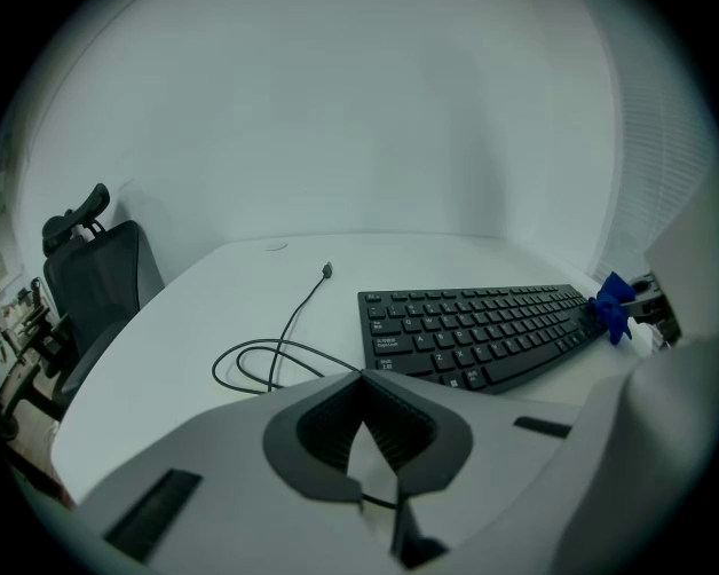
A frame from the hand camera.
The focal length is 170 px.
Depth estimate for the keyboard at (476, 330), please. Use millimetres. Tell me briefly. The camera sees the keyboard at (476, 330) at a depth of 160 mm.
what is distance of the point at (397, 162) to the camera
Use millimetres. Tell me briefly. The estimated depth of the point at (397, 162) from the camera is 399 mm.
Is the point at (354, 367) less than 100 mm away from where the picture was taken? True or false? False.
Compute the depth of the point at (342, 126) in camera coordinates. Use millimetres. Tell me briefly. The camera is separated from the point at (342, 126) by 345 mm.
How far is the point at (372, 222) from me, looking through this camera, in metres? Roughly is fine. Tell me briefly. The camera sees the point at (372, 222) at a depth of 0.48 m.
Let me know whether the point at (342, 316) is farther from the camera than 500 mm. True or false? False.
